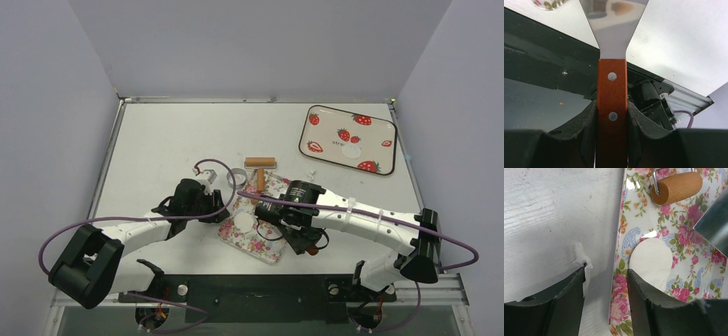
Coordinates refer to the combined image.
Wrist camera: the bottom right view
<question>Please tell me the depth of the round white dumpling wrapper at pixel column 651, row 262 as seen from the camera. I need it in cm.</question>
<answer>19.5 cm</answer>
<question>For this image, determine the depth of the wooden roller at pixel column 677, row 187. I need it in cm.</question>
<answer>16.6 cm</answer>
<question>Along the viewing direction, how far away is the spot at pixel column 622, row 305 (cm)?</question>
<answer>18.1 cm</answer>
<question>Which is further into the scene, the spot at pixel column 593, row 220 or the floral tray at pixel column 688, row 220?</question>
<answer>the floral tray at pixel column 688, row 220</answer>
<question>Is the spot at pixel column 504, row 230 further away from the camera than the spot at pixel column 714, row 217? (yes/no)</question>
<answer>no</answer>
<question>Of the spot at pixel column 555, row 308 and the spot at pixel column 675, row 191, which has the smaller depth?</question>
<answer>the spot at pixel column 555, row 308</answer>
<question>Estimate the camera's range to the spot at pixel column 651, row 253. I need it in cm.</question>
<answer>19.2 cm</answer>
